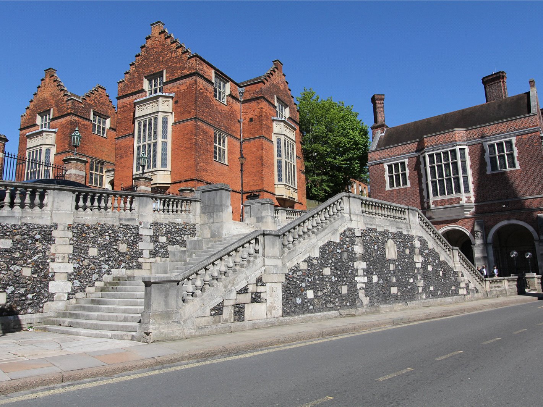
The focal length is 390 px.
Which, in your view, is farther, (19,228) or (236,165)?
(236,165)

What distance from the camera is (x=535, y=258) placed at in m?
29.0

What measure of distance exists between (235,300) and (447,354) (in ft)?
17.6

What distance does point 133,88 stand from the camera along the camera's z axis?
29.2 meters

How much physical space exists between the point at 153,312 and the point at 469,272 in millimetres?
18811

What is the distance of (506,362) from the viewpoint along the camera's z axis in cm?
706

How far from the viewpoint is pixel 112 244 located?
1375 centimetres

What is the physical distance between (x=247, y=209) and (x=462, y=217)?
733 inches

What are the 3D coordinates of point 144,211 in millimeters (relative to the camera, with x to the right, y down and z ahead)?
(-4736, 306, 14787)

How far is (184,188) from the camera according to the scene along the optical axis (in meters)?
19.1

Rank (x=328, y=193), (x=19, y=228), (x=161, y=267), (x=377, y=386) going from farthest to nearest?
(x=328, y=193) → (x=161, y=267) → (x=19, y=228) → (x=377, y=386)

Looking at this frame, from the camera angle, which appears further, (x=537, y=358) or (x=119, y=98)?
(x=119, y=98)

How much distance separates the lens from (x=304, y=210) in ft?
81.3

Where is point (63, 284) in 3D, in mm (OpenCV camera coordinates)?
(-6486, 2529, 12358)

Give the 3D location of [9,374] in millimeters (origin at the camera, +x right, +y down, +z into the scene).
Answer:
(-3976, 2599, 6025)

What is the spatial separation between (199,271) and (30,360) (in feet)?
13.6

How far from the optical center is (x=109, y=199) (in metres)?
14.0

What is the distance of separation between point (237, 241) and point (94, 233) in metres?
5.31

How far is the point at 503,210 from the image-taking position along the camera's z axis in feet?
92.4

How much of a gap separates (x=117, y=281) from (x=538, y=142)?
2845 centimetres

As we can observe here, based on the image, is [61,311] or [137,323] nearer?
[137,323]

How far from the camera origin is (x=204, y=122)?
86.7 feet

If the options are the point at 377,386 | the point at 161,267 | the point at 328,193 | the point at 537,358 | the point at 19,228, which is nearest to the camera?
the point at 377,386
